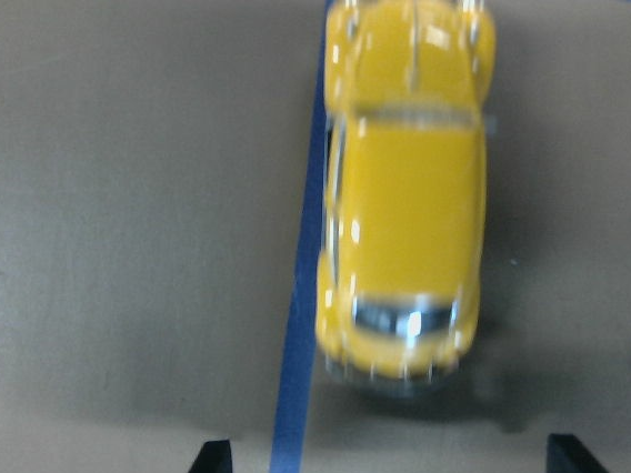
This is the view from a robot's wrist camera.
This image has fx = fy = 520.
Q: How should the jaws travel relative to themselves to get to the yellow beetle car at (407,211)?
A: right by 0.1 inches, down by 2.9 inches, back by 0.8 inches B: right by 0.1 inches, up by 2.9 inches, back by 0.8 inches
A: B
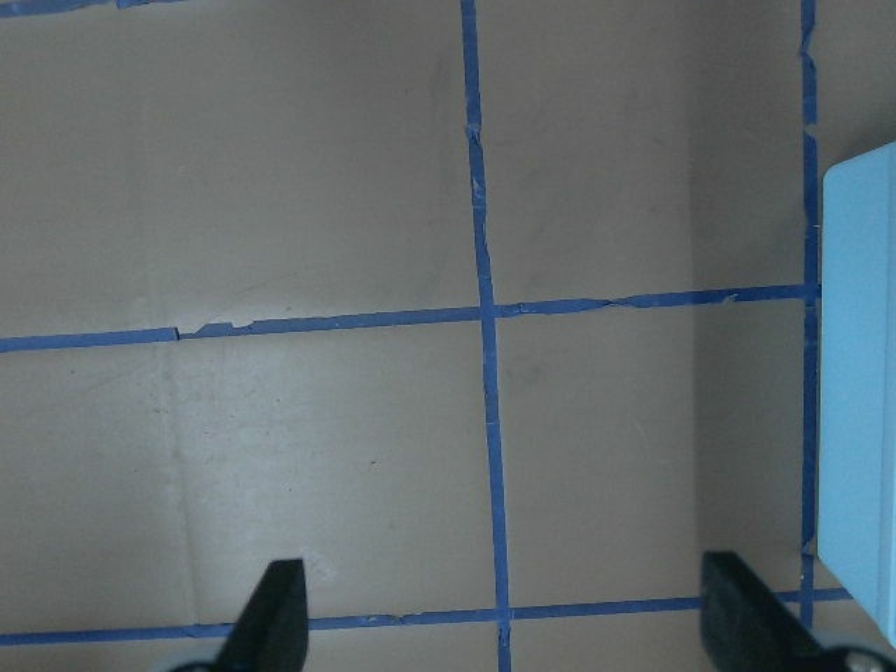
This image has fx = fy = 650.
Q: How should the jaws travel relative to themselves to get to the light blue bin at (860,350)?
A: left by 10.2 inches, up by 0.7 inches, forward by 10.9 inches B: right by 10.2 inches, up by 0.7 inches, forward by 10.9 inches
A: B
